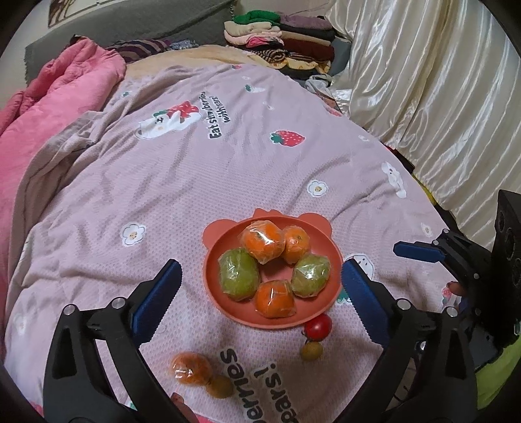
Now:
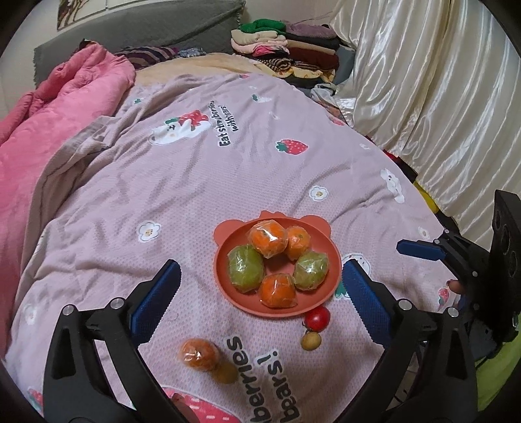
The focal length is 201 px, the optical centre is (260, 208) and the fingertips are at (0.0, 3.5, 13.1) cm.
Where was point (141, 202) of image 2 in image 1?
[125, 202]
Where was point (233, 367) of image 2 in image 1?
[228, 381]
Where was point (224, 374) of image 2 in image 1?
[219, 388]
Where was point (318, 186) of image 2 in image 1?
[316, 180]
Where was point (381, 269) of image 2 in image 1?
[385, 269]
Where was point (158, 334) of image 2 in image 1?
[148, 346]
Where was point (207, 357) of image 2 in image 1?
[199, 373]
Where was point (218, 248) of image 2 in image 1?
[207, 251]
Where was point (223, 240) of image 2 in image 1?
[213, 242]
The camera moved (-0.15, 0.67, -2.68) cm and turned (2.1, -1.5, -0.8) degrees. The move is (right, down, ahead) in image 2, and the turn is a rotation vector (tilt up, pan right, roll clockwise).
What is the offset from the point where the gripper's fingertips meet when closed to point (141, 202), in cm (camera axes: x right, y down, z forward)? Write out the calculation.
Match in image 1: (125, 202)
Lens distortion: too large to triangulate
Depth ≈ 26.1 cm
Right of the camera ≈ -17.8 cm
Down from the camera ≈ -0.9 cm
Offset = (right, down, depth) − fingertips = (-17.8, -0.9, 26.1) − (0.0, 3.5, 13.1) = (-17.8, -4.4, 13.0) cm
Between the fingers? no
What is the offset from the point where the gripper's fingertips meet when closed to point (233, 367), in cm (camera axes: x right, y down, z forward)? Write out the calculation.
Match in image 1: (228, 381)
Lens distortion: too large to triangulate
Depth ≈ 15.8 cm
Right of the camera ≈ -2.9 cm
Down from the camera ≈ 16.6 cm
Offset = (right, down, depth) − fingertips = (-2.9, 16.6, 15.8) − (0.0, 3.5, 13.1) = (-2.9, 13.1, 2.7) cm
Between the fingers? no
